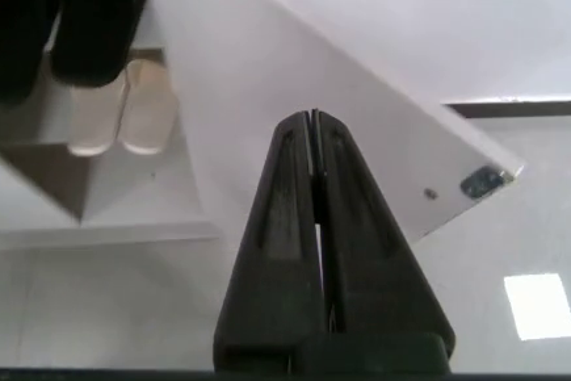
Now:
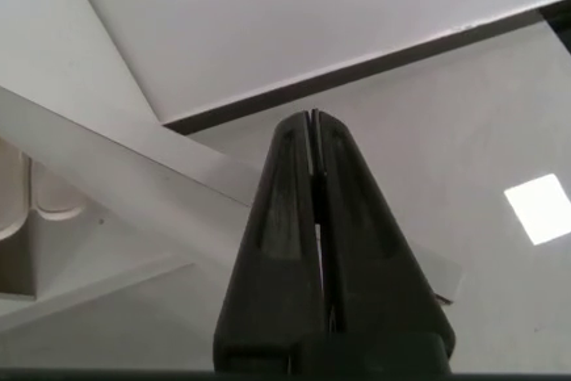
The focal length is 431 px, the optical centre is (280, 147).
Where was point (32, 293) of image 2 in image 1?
[79, 216]
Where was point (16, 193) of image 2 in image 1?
[108, 123]
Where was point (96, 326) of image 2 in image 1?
[117, 266]
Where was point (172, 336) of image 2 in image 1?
[180, 296]
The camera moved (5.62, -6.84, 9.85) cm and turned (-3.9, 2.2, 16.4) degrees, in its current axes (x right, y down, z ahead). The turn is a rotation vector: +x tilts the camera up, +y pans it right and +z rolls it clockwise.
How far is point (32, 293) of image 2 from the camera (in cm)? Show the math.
In image 1: (79, 216)
Lens distortion: small
With the camera's turn undone = (79, 216) rotated by (3.9, -2.2, -16.4) degrees = (85, 244)
Shift in x = 85 − 32 = 53 px
Pixels from centre = 85 − 280 = -195 px
Depth = (focal length × move right − pixels from centre × move ahead) ÷ shift = (431 × 5.62 − (-195) × 9.85) ÷ 53 = (2422.22 − (-1920.75)) ÷ 53 = 4342.97 ÷ 53 = 81.9 cm
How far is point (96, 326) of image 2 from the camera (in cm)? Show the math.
In image 1: (117, 266)
Lens distortion: small
With the camera's turn undone = (117, 266) rotated by (3.9, -2.2, -16.4) degrees = (138, 280)
Shift in y = 280 − 326 = -46 px
Pixels from centre = 280 − 147 = 133 px
Depth = (focal length × move down − pixels from centre × move ahead) ÷ shift = (431 × (-6.84) − 133 × 9.85) ÷ (-46) = (-2948.04 − 1310.05) ÷ (-46) = -4258.09 ÷ (-46) = 92.6 cm
